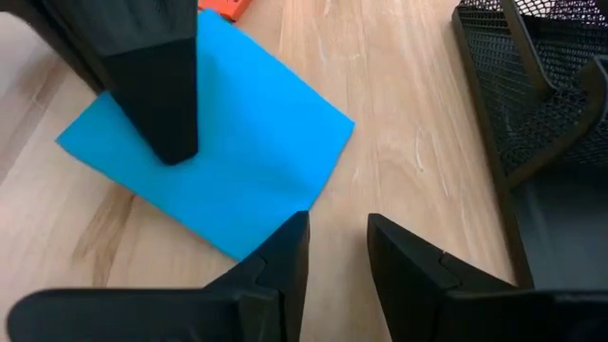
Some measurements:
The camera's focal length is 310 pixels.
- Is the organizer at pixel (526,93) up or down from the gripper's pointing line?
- You'd move up.
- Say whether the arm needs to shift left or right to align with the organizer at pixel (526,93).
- Right.
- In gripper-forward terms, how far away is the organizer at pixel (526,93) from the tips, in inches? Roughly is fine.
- Around 1 inch.
